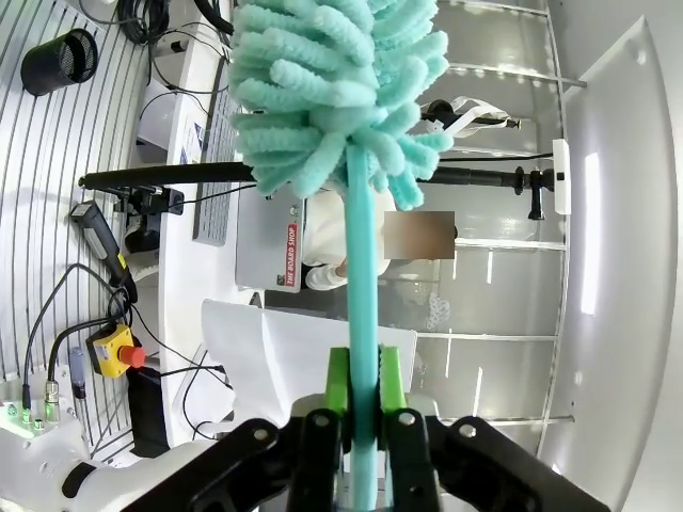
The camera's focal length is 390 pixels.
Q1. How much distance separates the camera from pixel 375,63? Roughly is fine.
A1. Around 0.11 meters.

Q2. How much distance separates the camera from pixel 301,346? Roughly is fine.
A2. Around 0.62 meters.

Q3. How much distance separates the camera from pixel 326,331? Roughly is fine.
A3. Around 0.60 meters.

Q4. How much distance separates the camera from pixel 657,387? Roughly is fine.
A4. Around 1.39 meters.

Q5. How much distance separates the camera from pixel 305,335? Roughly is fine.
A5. Around 0.61 meters.

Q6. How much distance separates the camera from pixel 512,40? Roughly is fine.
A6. Around 2.28 meters.

